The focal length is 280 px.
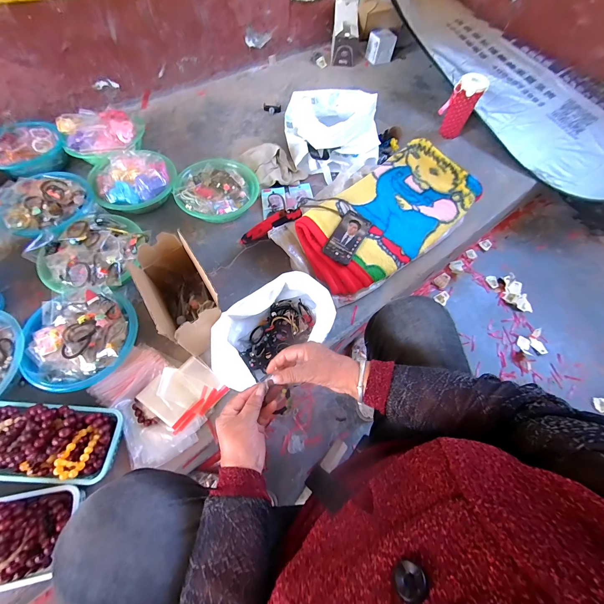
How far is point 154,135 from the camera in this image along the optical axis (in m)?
1.00

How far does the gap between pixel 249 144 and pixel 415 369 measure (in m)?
1.00

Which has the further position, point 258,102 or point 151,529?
point 258,102

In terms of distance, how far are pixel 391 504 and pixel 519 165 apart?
1369 millimetres

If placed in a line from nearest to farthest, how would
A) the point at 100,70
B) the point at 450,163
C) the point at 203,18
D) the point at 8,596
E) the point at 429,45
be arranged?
the point at 8,596
the point at 450,163
the point at 100,70
the point at 203,18
the point at 429,45

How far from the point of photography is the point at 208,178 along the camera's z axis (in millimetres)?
857

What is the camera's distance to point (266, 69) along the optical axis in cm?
129.3

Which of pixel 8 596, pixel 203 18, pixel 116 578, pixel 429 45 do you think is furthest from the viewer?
pixel 429 45

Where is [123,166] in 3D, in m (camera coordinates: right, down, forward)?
(-0.514, -0.392, 0.801)

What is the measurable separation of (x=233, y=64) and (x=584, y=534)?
1666mm

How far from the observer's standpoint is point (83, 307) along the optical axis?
613 millimetres

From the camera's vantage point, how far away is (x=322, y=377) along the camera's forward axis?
39.1 centimetres

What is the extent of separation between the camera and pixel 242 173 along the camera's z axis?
85.6cm

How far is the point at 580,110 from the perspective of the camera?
1.21 m

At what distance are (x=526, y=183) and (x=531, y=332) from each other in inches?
22.79

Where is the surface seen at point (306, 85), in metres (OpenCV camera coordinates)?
(0.020, -0.983, 1.261)

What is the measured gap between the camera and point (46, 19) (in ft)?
2.65

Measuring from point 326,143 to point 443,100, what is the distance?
28.15 inches

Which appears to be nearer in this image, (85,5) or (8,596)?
(8,596)

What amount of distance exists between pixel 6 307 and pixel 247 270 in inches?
23.59

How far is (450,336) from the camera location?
17.04 inches

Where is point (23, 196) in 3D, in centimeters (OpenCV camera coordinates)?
(-73.7, -27.8, 73.5)

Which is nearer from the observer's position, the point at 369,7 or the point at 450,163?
the point at 450,163
